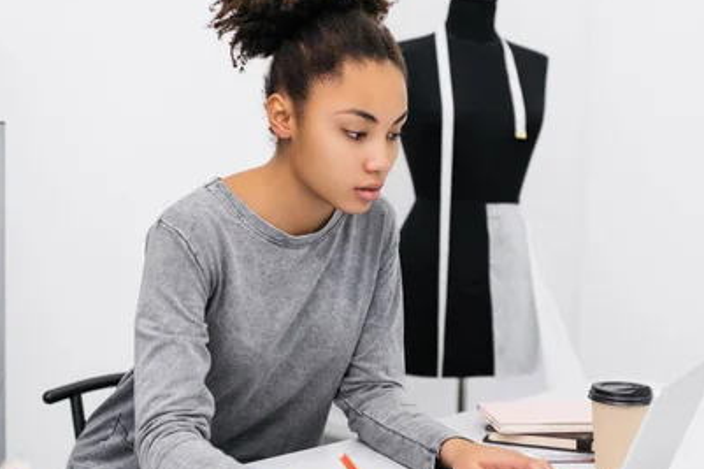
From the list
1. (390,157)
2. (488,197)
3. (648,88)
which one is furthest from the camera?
(648,88)

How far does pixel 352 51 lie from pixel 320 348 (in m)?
0.41

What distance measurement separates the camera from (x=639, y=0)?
8.04ft

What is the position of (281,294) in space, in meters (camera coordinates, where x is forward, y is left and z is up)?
(1.24, 0.09, -0.08)

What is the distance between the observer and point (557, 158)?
8.70 ft

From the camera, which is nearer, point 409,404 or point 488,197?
point 409,404

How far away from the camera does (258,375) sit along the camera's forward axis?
4.11 feet

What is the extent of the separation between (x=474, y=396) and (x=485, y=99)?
43.5 inches

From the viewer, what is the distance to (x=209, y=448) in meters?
1.00

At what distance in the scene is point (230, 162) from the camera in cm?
305

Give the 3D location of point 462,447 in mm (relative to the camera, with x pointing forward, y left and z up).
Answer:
(1080, -132, -253)

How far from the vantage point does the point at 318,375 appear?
1.31m

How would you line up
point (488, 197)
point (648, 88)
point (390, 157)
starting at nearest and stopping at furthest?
point (390, 157) → point (488, 197) → point (648, 88)

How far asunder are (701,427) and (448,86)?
976 millimetres

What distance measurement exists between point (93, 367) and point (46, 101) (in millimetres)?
773

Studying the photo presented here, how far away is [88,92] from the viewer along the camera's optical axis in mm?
2679

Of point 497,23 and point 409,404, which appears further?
point 497,23

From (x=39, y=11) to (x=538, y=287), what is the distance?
1545 mm

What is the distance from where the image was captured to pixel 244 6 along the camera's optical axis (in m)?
1.26

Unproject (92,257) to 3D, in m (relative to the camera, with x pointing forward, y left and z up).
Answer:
(2.71, 0.75, -0.07)

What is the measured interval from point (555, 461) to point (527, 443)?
6 centimetres

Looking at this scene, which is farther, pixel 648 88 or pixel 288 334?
pixel 648 88

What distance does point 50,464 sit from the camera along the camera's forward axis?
2.67 meters
